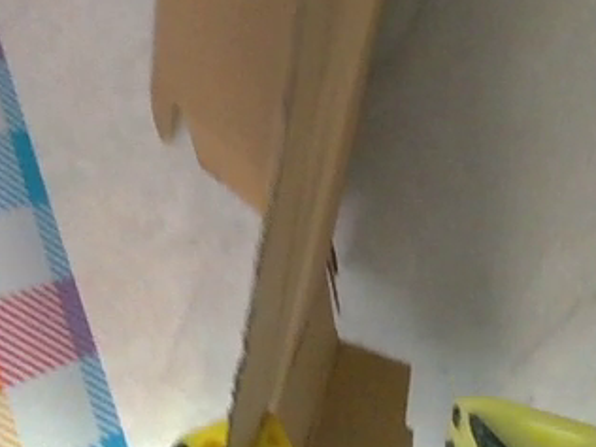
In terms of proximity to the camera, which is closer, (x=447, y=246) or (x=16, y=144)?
(x=447, y=246)

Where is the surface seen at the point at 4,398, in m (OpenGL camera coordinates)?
(-0.289, -0.173, -0.716)

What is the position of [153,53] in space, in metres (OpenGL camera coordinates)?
(-0.118, 0.139, -0.588)

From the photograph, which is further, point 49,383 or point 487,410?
point 49,383

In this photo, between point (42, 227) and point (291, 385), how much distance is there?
0.537 metres

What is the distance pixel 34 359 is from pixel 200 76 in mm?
373

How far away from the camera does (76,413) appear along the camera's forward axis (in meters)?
0.768

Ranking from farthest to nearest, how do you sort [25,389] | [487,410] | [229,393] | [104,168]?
[25,389] > [104,168] > [229,393] > [487,410]

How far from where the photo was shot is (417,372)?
498 mm

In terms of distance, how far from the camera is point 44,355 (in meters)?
0.756

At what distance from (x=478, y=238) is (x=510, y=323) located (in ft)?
0.168

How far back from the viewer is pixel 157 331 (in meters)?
0.665

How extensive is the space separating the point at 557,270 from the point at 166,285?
1.096 ft

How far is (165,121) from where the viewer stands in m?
0.598

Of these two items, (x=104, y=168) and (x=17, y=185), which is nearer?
(x=104, y=168)

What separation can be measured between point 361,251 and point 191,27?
0.210m

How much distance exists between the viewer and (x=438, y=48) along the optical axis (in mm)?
439

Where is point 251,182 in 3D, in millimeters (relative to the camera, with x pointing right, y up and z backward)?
(-34, 31, -541)

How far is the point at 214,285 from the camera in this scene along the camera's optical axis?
604 mm

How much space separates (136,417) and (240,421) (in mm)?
489

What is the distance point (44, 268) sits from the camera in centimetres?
78.0

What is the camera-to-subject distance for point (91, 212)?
2.276 ft

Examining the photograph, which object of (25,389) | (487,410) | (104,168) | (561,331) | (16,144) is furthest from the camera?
(16,144)
